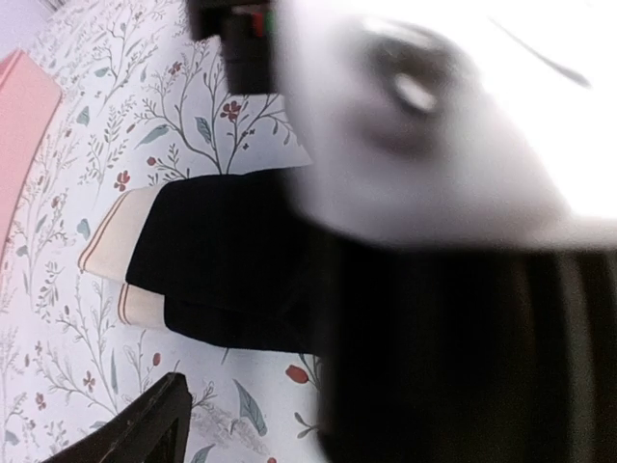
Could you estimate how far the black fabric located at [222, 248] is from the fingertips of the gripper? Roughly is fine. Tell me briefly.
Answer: Straight-line range from the fingertips to the black fabric located at [222, 248]: 82 millimeters.
